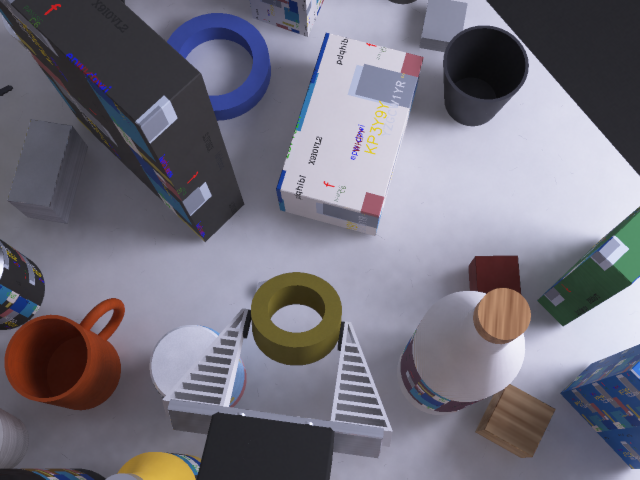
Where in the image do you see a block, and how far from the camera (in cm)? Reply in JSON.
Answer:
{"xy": [442, 23], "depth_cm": 82.8}

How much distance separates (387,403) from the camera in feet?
2.453

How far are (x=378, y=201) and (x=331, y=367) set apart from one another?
0.161 metres

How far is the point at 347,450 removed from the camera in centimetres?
41.8

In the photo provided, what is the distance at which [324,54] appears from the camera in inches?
30.42

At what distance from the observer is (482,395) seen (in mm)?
563

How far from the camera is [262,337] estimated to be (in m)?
0.444

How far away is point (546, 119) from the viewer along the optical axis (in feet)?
2.695

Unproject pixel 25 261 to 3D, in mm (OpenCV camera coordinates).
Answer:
(-268, 20, 741)

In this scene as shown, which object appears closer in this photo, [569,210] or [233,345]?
[233,345]

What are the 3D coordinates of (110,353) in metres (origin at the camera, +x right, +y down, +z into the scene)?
(-0.188, 0.102, 0.731)

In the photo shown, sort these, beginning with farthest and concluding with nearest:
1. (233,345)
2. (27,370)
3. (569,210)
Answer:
1. (569,210)
2. (27,370)
3. (233,345)

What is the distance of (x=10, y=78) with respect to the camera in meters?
0.842

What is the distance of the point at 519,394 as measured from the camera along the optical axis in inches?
27.68

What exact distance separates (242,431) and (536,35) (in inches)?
58.38

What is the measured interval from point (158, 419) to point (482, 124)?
42.6 cm

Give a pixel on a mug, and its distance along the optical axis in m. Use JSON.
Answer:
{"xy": [62, 359], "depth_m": 0.759}

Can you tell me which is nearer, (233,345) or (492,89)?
(233,345)

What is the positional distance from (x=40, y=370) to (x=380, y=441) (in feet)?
1.440
